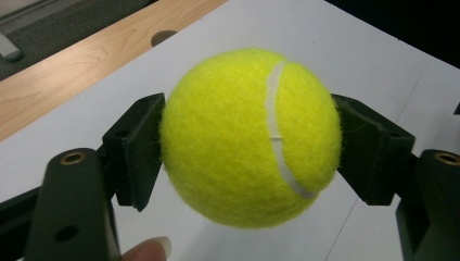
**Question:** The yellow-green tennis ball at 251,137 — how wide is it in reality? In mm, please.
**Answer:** 67mm

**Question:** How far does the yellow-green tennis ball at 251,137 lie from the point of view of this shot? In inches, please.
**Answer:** 2.9in

